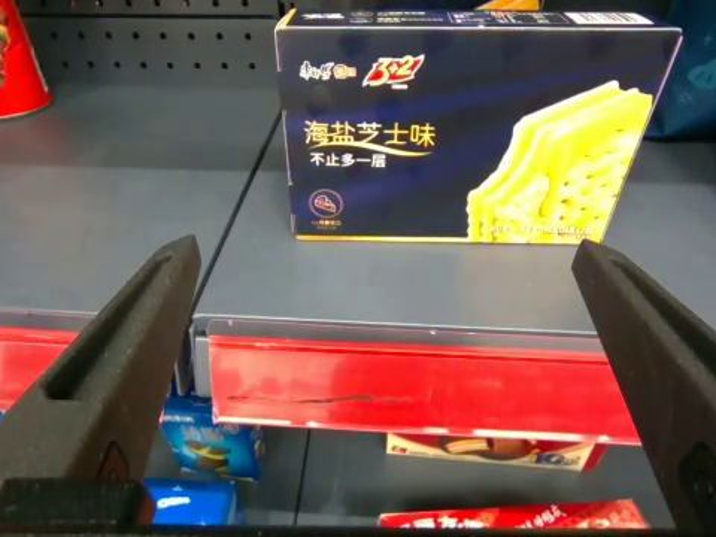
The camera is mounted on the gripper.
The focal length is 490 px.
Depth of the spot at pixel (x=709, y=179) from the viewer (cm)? Somewhere near 31.4cm.
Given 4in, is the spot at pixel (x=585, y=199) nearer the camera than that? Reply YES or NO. NO
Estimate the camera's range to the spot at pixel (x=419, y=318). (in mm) The camera is 219mm from the spot at pixel (x=419, y=318).
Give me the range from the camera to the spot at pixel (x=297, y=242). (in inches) Approximately 10.4in.
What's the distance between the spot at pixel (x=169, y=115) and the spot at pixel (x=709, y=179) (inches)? Close to 15.5in.
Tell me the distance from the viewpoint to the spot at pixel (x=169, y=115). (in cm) Looks like 39.6cm.
